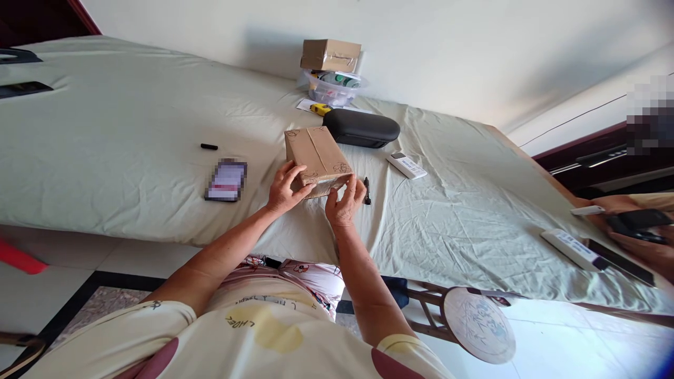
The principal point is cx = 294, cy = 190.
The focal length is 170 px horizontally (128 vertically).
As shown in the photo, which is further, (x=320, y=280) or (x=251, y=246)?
(x=320, y=280)

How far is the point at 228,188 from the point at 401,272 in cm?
50.5

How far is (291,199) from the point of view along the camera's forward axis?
356 millimetres

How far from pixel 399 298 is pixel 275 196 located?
0.876 metres

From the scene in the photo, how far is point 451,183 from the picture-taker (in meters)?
0.624

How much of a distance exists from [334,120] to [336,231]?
50.1cm

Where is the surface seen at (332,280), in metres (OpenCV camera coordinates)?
(0.098, 0.311, 0.433)

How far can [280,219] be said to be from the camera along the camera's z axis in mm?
415

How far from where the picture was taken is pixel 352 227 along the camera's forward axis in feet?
1.247

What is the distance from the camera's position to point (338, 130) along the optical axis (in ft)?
1.913

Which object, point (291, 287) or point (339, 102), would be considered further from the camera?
point (339, 102)

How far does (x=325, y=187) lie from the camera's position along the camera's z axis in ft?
1.469

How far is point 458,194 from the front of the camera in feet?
1.954

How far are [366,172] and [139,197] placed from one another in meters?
0.648

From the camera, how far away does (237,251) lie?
31.9cm

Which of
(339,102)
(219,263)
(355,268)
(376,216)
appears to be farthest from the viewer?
(339,102)

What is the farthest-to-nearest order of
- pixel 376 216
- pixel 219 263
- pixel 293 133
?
pixel 376 216
pixel 293 133
pixel 219 263

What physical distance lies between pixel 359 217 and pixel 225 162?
43.5 centimetres

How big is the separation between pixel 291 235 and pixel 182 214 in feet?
0.855

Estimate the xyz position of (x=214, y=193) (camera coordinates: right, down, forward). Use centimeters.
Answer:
(-20.6, 0.9, 42.4)

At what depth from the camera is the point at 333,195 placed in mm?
375

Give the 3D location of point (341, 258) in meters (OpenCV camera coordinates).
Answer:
(0.101, 0.196, 0.362)

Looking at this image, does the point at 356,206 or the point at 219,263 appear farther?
the point at 356,206
